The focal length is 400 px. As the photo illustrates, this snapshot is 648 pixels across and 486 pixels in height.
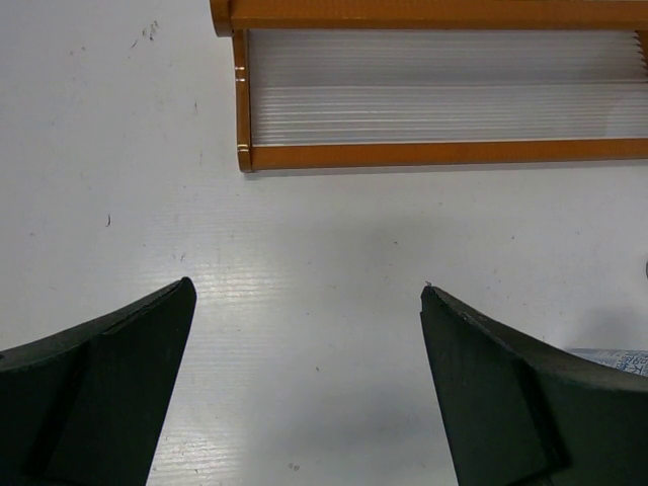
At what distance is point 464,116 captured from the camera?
433 millimetres

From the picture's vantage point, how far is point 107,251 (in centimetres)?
37.0

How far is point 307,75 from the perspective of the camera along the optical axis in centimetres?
42.7

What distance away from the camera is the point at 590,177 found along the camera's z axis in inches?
16.86

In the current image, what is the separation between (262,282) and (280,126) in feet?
0.540

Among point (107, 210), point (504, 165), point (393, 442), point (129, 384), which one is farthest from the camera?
point (504, 165)

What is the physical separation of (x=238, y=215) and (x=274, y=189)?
0.044 metres

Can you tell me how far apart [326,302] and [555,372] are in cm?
30.8

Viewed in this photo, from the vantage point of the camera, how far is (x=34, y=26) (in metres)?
0.417

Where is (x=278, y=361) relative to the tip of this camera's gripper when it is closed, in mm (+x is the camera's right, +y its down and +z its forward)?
(-34, 88, 211)

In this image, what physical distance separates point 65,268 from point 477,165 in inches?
16.58

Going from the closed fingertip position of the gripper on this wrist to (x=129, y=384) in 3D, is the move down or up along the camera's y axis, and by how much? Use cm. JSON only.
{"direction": "down", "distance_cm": 1.8}

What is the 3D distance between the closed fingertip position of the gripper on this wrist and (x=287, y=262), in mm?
234

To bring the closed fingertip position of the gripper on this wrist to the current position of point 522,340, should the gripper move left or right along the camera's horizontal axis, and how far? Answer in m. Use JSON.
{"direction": "right", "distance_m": 0.053}

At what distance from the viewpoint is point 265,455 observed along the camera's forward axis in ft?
1.121

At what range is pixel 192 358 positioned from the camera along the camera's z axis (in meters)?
0.355

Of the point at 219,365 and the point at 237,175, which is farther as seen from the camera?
the point at 237,175

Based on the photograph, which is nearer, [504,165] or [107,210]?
[107,210]

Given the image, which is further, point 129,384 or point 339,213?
point 339,213

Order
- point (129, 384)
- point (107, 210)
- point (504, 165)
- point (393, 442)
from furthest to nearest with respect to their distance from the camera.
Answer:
point (504, 165) > point (107, 210) > point (393, 442) > point (129, 384)

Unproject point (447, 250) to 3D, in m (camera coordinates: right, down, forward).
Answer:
(0.125, 0.005, 0.396)

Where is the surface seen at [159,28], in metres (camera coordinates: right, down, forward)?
(-0.178, -0.237, 0.428)

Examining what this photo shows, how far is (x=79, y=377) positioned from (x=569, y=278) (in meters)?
0.439

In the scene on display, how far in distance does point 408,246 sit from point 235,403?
0.218m

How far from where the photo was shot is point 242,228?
1.264 feet

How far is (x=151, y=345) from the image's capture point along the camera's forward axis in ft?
0.375

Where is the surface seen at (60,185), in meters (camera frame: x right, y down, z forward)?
(-0.255, -0.058, 0.381)
